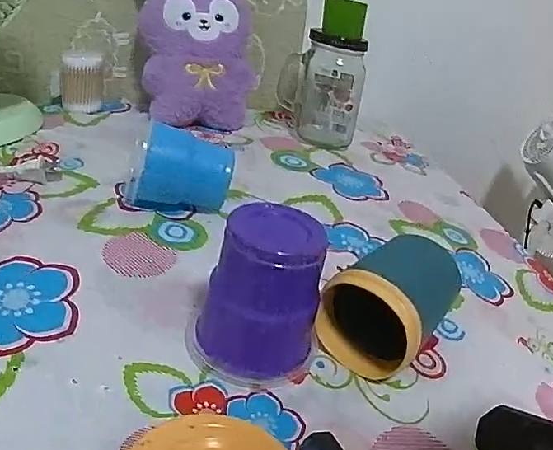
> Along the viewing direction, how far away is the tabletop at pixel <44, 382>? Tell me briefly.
That's 231 millimeters.
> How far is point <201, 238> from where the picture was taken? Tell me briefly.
Estimated at 386 millimeters.
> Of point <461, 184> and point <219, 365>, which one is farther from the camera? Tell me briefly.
Probably point <461, 184>.
